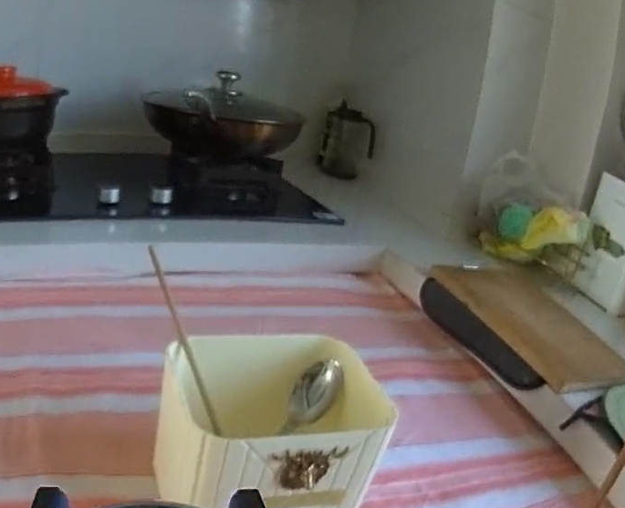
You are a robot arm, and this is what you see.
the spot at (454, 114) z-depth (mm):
1143
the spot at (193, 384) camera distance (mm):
436
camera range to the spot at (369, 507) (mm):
479
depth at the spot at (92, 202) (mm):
886
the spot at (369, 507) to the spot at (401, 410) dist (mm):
166
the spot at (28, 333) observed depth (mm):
589
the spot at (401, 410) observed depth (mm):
630
